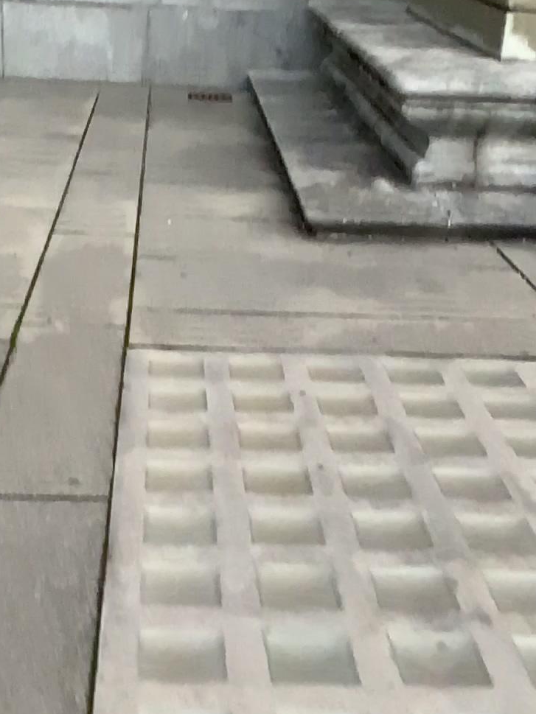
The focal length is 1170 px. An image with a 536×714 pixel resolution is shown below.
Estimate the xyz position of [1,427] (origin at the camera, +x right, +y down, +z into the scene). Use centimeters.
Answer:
(-78, 21, 339)

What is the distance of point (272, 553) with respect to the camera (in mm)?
2860

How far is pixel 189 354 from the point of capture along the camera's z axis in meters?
4.02

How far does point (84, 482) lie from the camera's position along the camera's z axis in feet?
10.2

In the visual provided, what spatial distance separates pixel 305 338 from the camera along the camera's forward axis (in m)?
4.26

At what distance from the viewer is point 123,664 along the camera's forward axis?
7.85ft

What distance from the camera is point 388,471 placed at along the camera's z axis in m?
3.33

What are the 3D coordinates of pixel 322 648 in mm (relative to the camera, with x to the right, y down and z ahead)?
(115, 622, 2505)

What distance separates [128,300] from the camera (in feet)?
14.8

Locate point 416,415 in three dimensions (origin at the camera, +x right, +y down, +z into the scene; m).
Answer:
(0.46, 0.18, 3.70)

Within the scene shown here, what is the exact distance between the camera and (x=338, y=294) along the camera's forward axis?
4767 mm

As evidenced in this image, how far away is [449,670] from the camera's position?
96.6 inches
